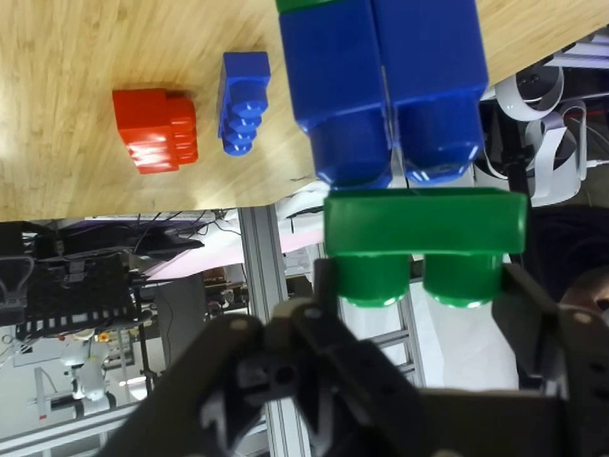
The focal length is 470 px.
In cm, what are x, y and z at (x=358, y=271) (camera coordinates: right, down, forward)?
(1.7, 1.4, 14.8)

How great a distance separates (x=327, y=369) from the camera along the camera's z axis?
9.8cm

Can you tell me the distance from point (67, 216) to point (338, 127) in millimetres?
692

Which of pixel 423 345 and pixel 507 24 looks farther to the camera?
pixel 423 345

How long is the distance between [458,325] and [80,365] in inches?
80.42

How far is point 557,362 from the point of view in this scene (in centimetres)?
10.6

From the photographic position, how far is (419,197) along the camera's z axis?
0.140 m

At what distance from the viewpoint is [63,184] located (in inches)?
22.26

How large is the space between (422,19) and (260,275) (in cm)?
89.7

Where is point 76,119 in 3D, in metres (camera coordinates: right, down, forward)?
(-0.182, -0.087, 0.389)

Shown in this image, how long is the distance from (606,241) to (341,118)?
117.2 cm

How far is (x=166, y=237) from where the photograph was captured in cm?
99.4

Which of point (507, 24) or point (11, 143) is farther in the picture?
point (11, 143)

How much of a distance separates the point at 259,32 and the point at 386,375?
26.5 cm

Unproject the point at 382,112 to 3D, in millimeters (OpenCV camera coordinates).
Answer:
(25, -37, 149)

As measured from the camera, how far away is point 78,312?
1.605 metres

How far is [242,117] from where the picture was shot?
0.357 m

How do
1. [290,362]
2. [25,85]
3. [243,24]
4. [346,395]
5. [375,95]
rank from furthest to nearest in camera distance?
[25,85], [243,24], [375,95], [290,362], [346,395]

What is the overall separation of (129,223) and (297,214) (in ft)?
2.088

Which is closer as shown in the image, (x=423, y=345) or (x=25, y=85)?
(x=25, y=85)

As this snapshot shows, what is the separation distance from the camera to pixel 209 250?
1.456 metres

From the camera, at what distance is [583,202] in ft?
3.633

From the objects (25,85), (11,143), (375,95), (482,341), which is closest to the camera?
(375,95)
